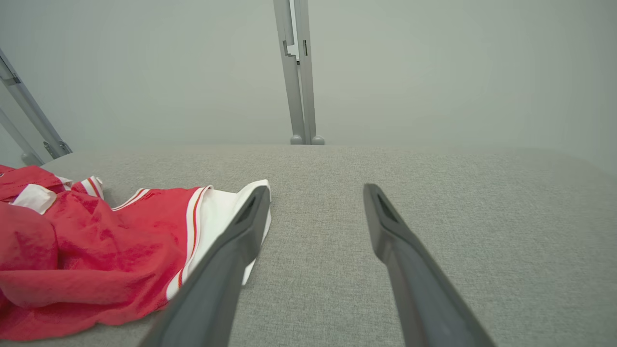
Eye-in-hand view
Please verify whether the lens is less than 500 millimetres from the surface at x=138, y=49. Nope.
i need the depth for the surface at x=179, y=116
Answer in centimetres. 78.1 centimetres.
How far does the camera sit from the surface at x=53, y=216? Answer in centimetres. 30.0 centimetres.
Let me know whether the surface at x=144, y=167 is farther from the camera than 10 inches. Yep.
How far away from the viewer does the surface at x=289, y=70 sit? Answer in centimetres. 63.7 centimetres.
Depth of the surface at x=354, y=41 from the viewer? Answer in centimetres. 56.5 centimetres.
